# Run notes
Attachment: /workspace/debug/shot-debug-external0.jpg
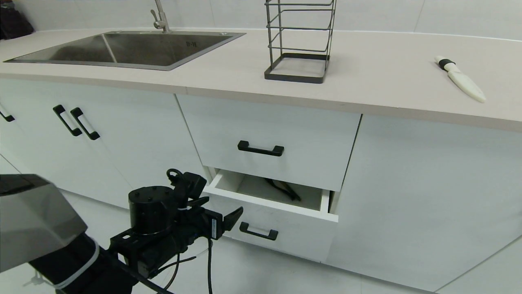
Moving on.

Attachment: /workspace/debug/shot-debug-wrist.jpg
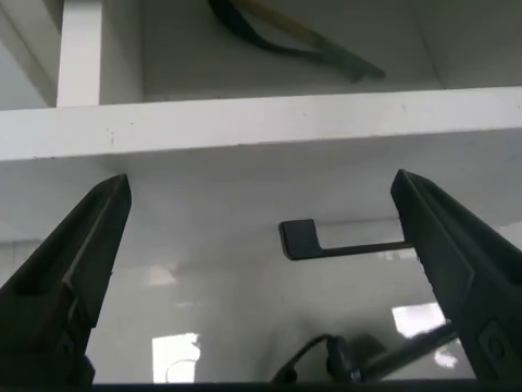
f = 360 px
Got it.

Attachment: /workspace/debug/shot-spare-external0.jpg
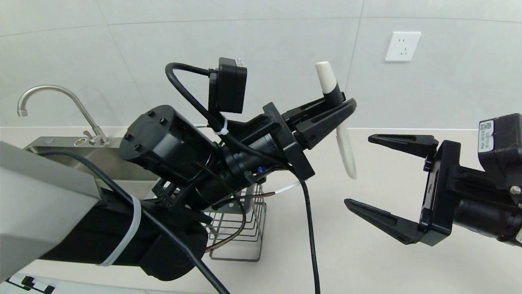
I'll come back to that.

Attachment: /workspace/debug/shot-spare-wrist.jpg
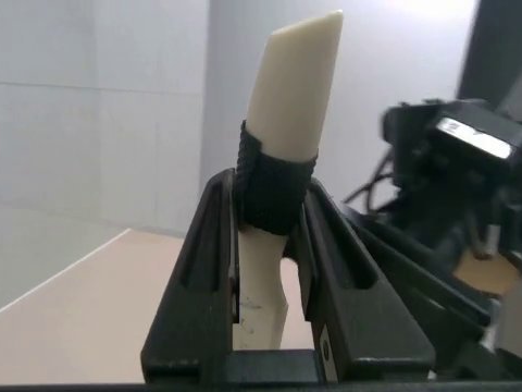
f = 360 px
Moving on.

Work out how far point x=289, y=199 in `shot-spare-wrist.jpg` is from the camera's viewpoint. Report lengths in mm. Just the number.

94

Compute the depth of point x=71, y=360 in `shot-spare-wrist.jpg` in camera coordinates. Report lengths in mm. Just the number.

464

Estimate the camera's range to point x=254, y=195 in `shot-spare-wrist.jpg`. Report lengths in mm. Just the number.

94

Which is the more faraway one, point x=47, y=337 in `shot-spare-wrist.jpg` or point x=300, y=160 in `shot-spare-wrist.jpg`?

point x=47, y=337 in `shot-spare-wrist.jpg`

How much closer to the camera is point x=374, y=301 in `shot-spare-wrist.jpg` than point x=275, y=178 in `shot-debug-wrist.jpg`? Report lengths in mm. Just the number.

70

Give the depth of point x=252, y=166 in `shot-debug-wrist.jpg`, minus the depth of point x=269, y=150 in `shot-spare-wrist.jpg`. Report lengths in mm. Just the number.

38

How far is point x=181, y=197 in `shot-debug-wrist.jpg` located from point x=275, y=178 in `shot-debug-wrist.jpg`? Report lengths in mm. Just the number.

40

